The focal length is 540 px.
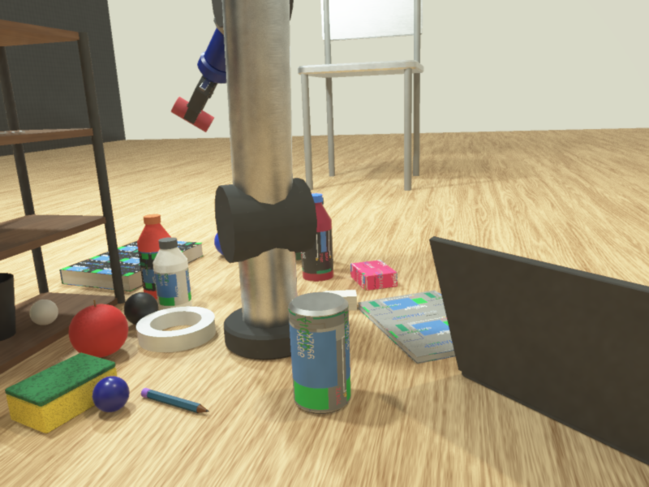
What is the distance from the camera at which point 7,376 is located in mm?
708

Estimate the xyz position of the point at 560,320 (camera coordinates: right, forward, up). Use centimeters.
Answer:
(21.6, 49.2, -7.0)

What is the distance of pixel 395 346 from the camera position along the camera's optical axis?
0.747m

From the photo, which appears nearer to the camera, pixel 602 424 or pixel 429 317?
pixel 602 424

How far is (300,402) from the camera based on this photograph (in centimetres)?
59.7

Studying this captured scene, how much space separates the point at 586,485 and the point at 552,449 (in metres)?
0.052

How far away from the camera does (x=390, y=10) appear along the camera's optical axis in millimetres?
2211

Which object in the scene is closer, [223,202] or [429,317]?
[223,202]

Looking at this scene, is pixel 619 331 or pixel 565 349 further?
pixel 565 349

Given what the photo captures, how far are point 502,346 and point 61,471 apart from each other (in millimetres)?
460

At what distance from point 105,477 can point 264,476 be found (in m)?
0.151

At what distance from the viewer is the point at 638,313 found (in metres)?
0.424

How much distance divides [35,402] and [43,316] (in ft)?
0.948

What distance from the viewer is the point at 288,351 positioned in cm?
72.3

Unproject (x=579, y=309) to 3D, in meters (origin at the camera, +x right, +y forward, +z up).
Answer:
(0.223, 0.469, -0.058)

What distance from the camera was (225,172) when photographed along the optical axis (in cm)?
273.5

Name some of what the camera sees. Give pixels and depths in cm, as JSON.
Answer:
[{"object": "pencil", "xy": [173, 401], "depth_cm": 61.6}, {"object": "bottle", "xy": [322, 249], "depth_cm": 101.6}, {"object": "can", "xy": [320, 351], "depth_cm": 57.0}, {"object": "ball", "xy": [44, 312], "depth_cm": 82.4}]

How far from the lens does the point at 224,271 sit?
3.658ft
